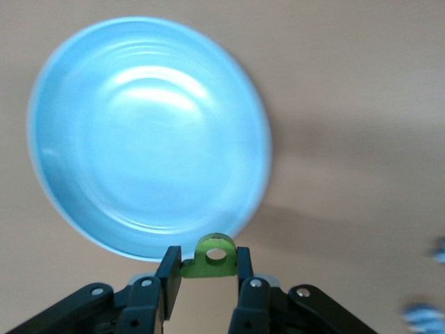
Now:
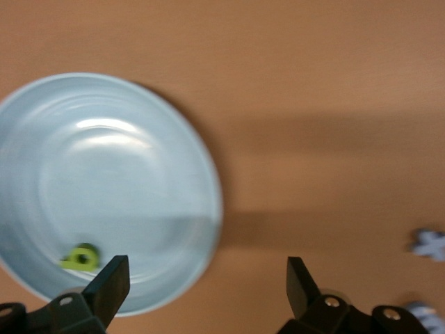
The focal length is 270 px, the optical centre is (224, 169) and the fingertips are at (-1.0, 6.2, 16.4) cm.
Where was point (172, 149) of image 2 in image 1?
[225, 113]
